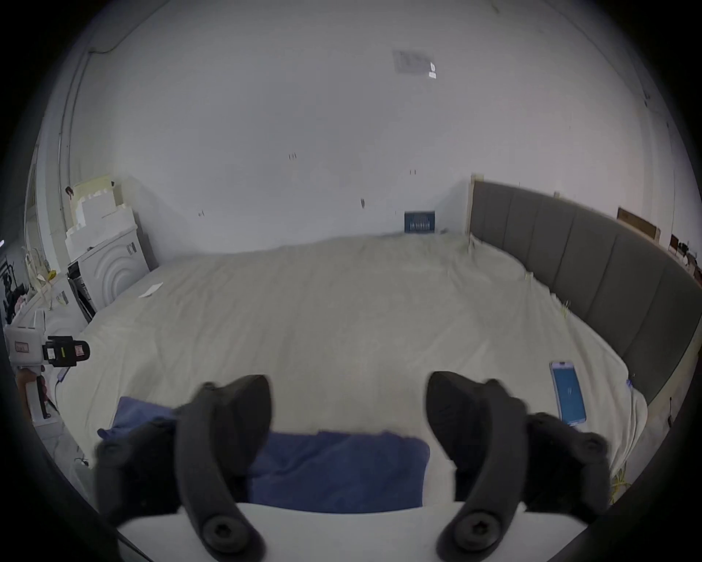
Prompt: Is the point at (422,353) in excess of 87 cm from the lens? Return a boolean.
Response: False

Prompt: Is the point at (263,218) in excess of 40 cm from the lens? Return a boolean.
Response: True

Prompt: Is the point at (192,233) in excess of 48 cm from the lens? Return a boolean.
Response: True

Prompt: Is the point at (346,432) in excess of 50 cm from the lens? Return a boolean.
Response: False

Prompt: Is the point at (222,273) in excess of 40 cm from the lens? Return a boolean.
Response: True

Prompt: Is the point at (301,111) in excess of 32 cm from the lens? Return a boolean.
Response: True

